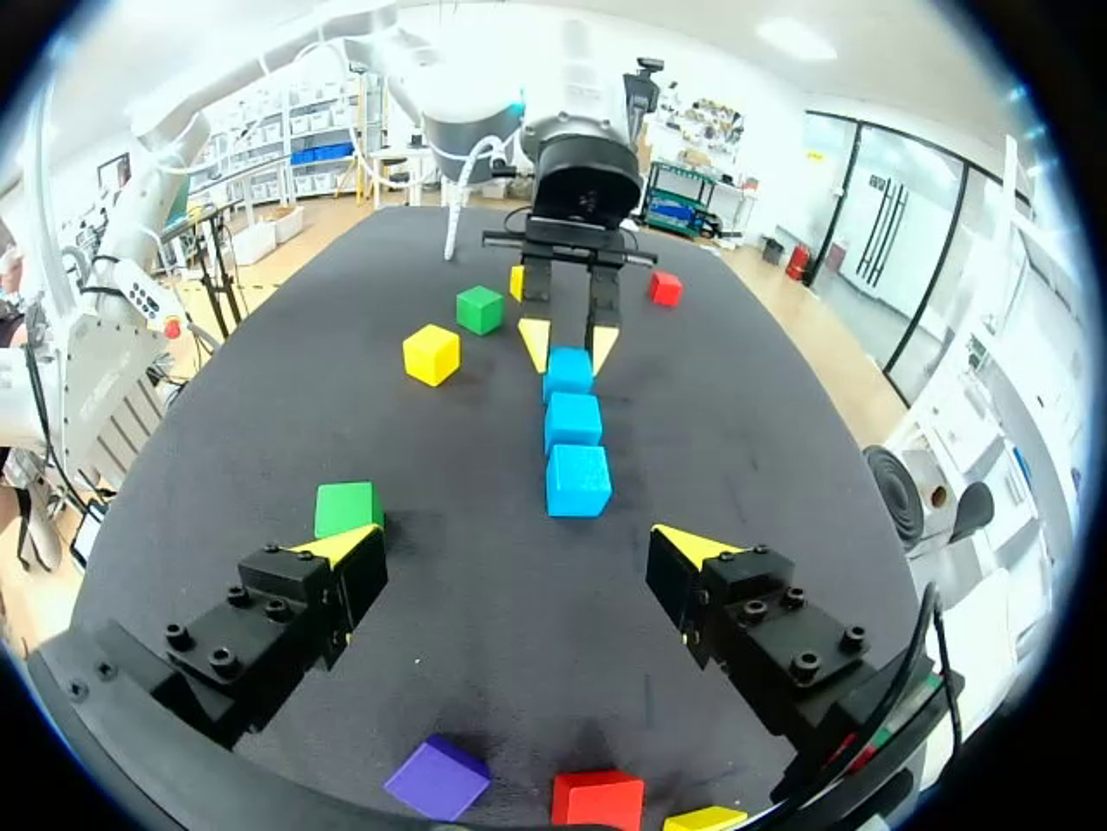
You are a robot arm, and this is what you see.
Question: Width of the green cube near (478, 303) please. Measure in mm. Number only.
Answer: 41

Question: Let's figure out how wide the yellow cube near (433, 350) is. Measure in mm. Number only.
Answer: 41

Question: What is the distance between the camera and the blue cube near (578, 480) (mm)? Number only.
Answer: 186

